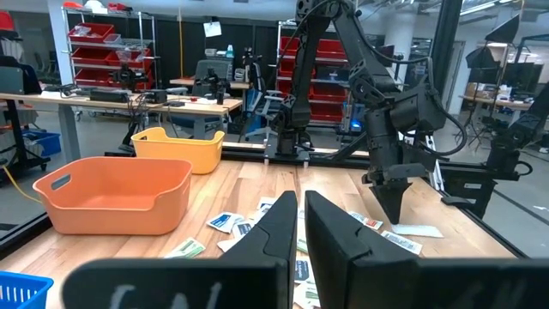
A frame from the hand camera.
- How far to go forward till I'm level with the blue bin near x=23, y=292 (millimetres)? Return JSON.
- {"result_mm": 100}
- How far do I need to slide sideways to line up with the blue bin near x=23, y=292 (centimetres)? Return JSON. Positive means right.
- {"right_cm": -24.5}
